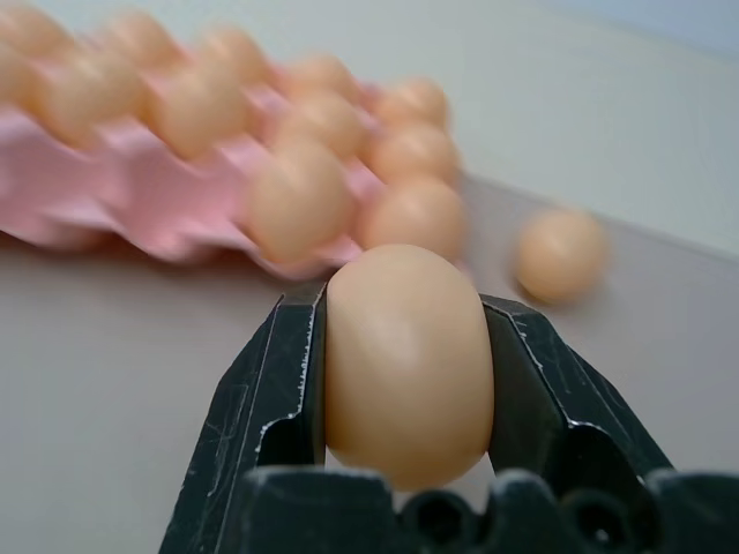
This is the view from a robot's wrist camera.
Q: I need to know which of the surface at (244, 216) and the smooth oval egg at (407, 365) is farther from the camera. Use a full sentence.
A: Between the surface at (244, 216) and the smooth oval egg at (407, 365), the object deeper in the scene is the surface at (244, 216).
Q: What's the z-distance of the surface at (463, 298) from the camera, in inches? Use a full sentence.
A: From where the picture was taken, the surface at (463, 298) is about 3.3 inches away.
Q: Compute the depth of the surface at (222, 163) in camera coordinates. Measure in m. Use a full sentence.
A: The surface at (222, 163) has a depth from the camera of 0.184 meters.
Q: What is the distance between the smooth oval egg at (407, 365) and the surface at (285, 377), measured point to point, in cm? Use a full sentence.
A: A string stretched from the smooth oval egg at (407, 365) to the surface at (285, 377) would measure 2.1 centimeters.
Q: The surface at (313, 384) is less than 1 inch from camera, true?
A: nope
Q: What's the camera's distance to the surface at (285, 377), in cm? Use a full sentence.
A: The z-distance from the camera to the surface at (285, 377) is 6.3 centimeters.
